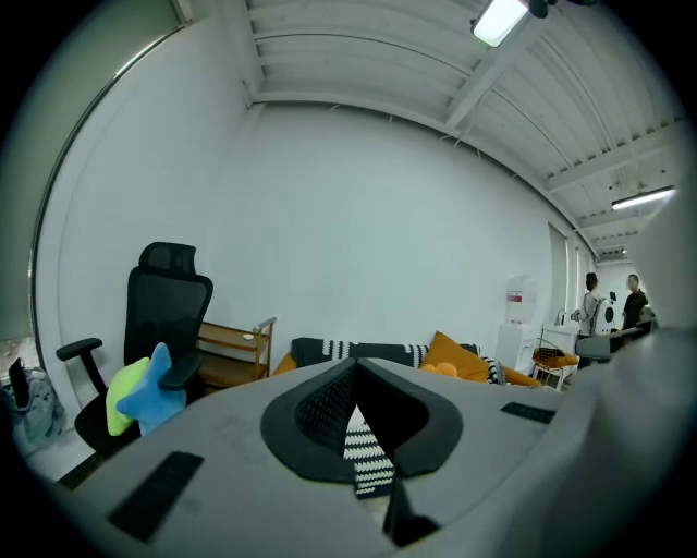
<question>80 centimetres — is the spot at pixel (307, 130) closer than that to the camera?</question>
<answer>No</answer>
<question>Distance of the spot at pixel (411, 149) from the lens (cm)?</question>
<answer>120</answer>
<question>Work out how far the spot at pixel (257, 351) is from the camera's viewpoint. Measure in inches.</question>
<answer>29</answer>
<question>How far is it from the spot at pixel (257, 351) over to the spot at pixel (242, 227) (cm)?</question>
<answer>86</answer>
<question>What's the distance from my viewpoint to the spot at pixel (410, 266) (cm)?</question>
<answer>117</answer>
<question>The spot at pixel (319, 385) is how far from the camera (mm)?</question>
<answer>72</answer>
